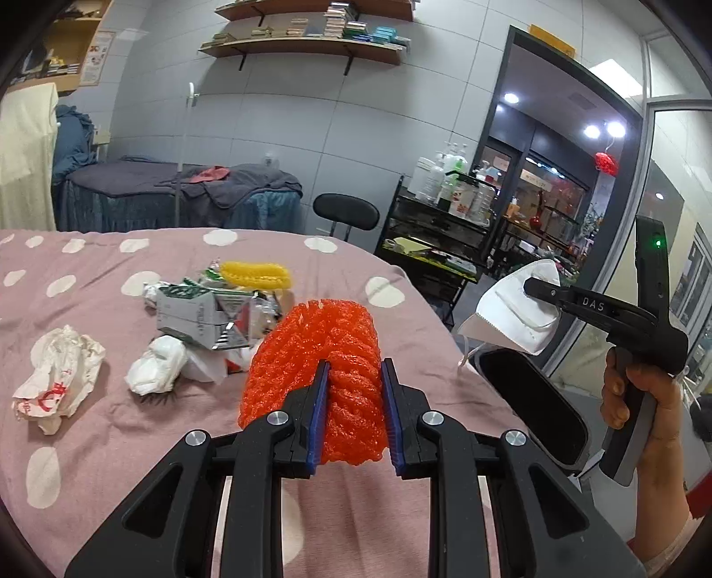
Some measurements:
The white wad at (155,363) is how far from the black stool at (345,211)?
1102mm
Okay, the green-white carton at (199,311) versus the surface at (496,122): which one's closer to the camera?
the green-white carton at (199,311)
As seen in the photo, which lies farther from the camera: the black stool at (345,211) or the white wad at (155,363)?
the black stool
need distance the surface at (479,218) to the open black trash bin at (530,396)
596mm
